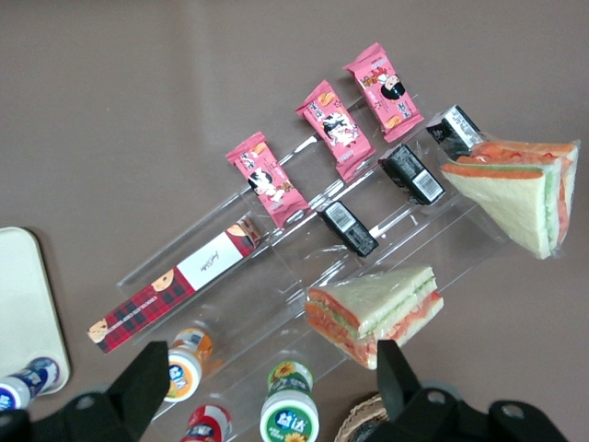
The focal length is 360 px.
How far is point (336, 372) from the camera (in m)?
0.561
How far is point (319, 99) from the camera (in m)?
0.463
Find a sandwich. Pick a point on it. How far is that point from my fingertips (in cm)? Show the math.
Where the fingertips would meet: pixel (276, 343), depth: about 15.5 cm
Sandwich: pixel (356, 312), depth: about 30.6 cm
Forward = object depth - fingertip depth = 30.6 - 15.5 = 15.1 cm
Right of the fingertips: about 6.0 cm
Down from the fingertips: about 2.5 cm
Distance = sqrt(forward^2 + right^2 + down^2) = sqrt(15.1^2 + 6.0^2 + 2.5^2) = 16.4 cm
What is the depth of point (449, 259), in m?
0.545
